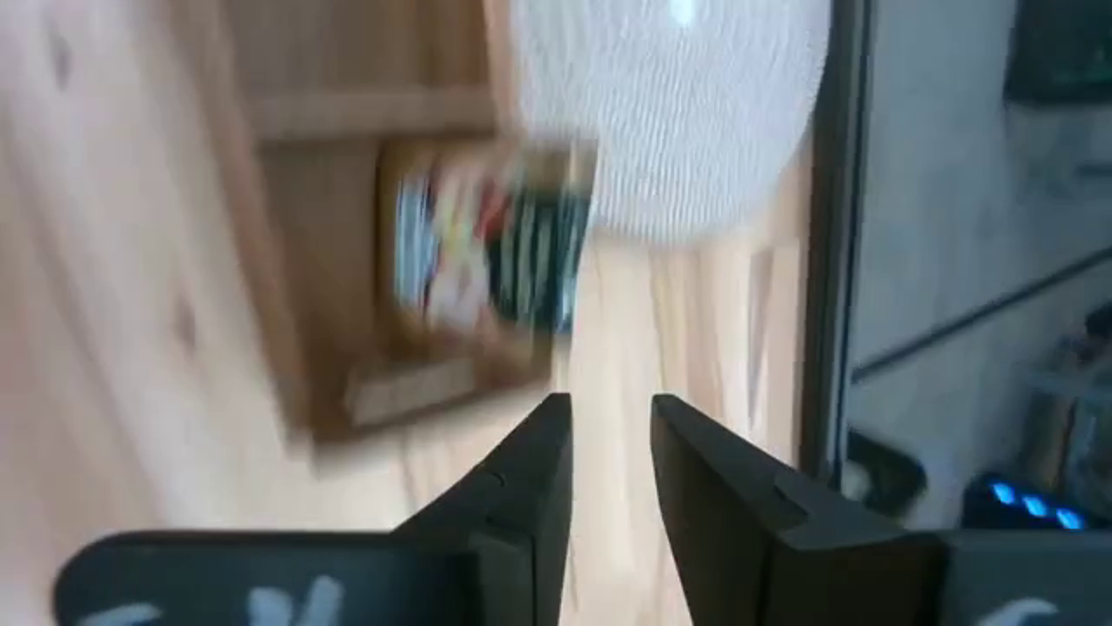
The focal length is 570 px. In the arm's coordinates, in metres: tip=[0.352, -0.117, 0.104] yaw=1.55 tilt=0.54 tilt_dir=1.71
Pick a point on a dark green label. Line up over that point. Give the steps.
Dark green label: pixel (536, 261)
Going straight down, the gripper lands at: (480, 327)
Offset right in the image ~ 0.013 m
Offset up in the image ~ 0.019 m
Image right, in the arm's axes = (cos(yaw), sin(yaw)) = (cos(1.55), sin(1.55)) = (0.021, 1.000)
Image up, in the arm's axes = (-sin(yaw), cos(yaw)) = (-1.000, 0.021)
Move = offset right * image right + offset up * image up = 0.013 * (0.021, 1.000) + 0.019 * (-1.000, 0.021) = (-0.019, 0.013) m
Target = tip + move = (0.352, -0.117) + (-0.019, 0.013) = (0.333, -0.104) m
Distance to move = sqrt((-0.019)**2 + 0.013**2) = 0.023 m
Lined up already (within 0.02 m)? 0.023 >= 0.02, so no
